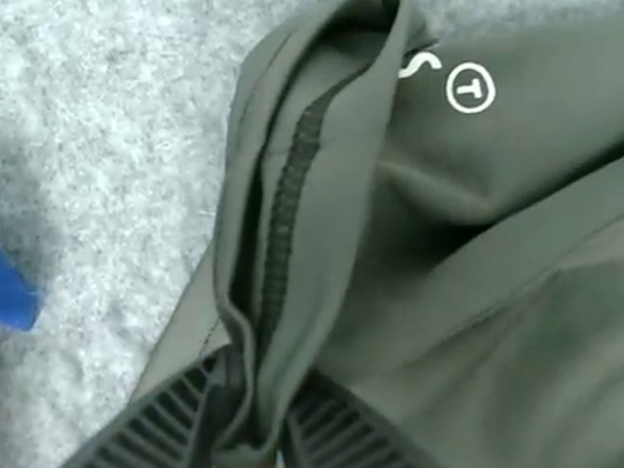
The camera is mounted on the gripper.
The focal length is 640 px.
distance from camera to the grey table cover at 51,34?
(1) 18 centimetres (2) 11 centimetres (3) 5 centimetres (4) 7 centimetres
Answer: 1
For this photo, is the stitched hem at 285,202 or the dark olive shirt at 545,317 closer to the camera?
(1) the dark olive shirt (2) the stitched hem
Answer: 2
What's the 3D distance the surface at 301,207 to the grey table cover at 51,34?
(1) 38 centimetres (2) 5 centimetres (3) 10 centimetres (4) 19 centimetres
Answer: 3
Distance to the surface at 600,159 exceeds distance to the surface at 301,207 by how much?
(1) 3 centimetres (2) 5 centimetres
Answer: 1
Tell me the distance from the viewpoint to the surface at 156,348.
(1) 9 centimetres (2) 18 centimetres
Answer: 2
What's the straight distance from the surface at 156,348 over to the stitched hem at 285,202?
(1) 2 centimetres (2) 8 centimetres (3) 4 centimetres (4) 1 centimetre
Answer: 2
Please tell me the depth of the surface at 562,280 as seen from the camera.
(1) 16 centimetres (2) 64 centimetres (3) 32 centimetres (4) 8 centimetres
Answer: 1
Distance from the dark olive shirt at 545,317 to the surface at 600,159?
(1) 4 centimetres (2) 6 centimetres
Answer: 1
